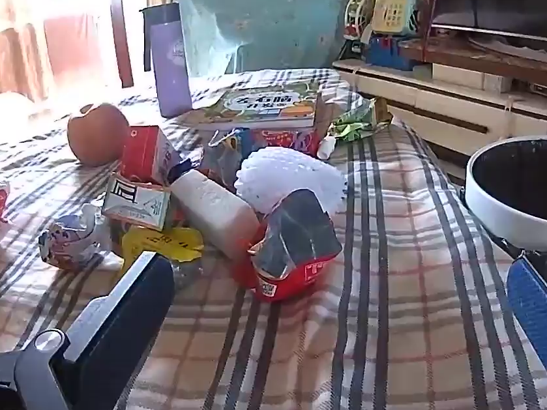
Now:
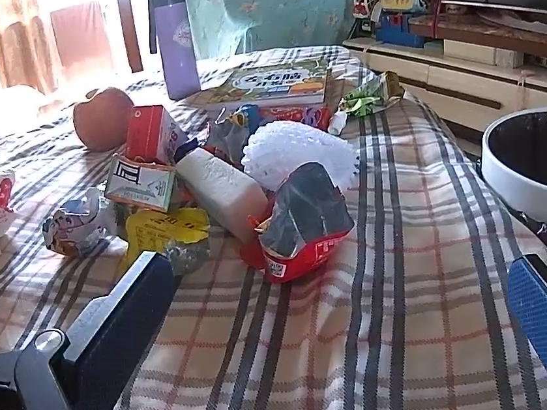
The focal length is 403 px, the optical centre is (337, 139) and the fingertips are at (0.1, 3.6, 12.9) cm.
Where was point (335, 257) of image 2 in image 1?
[323, 279]
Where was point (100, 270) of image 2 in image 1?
[94, 284]
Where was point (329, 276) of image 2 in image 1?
[317, 297]
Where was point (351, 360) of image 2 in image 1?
[337, 375]
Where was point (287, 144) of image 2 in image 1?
[278, 170]
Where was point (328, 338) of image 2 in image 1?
[315, 355]
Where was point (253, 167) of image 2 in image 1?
[246, 191]
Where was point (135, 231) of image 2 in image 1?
[131, 248]
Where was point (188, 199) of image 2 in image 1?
[180, 219]
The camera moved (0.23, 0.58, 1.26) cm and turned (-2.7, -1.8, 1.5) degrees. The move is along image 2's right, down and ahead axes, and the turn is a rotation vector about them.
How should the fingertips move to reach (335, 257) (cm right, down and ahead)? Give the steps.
Match in image 1: (323, 279)
Lens distortion: small
Without the rotation = (323, 279) rotated by (2.7, 1.8, -1.5) degrees = (339, 258)
Disparity in x = 339 − 335 = 4 px, too small to triangulate
Depth ≈ 24.7 cm
Right of the camera ≈ -0.1 cm
Down from the camera ≈ 7.5 cm
Offset = (right, down, depth) − fingertips = (-0.1, 7.5, 24.7) − (0.1, 3.6, 12.9) = (-0.2, 3.9, 11.8) cm
Would the fingertips close on that exact spot? no
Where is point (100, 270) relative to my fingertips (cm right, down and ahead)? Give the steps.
Match in image 1: (94, 284)
Lens distortion: too large to triangulate
Depth ≈ 25.0 cm
Right of the camera ≈ -17.7 cm
Down from the camera ≈ 9.7 cm
Offset = (right, down, depth) − fingertips = (-17.7, 9.7, 25.0) − (0.1, 3.6, 12.9) = (-17.8, 6.1, 12.1) cm
Would the fingertips close on that exact spot? no
